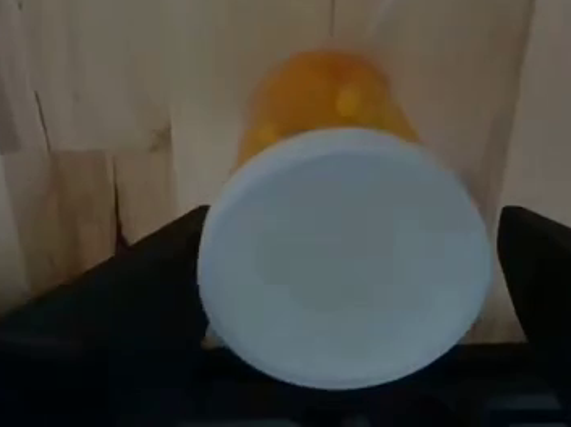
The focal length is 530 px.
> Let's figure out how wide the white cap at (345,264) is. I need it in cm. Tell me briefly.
The white cap at (345,264) measures 4.8 centimetres across.
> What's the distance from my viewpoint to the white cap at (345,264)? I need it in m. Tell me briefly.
The camera is separated from the white cap at (345,264) by 0.089 metres.
